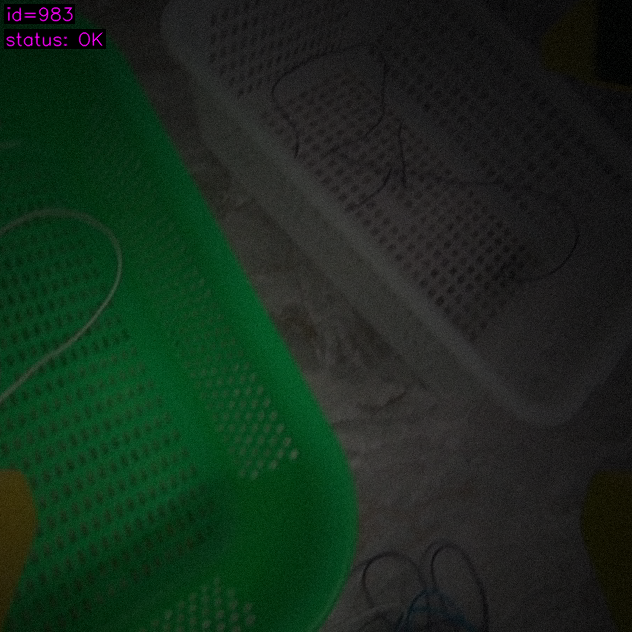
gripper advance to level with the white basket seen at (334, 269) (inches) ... 11
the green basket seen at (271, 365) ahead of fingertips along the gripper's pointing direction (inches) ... 6
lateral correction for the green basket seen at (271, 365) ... left
